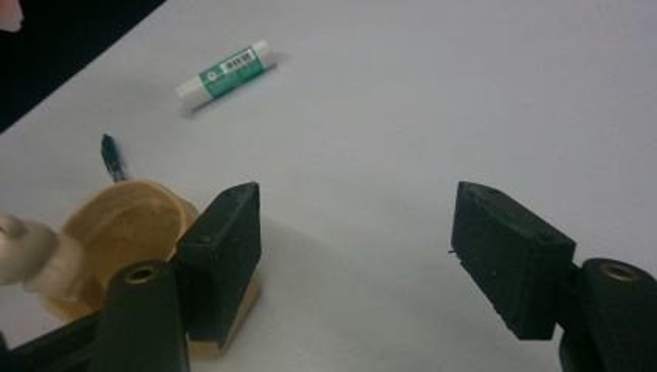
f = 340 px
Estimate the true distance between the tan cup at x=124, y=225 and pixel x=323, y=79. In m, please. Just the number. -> 0.193
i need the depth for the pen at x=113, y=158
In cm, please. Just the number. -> 30.8
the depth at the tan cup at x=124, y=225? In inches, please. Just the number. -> 6.9
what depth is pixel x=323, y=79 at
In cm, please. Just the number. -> 29.3
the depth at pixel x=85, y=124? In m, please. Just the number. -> 0.375
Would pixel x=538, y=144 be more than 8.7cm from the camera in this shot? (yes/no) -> Yes.
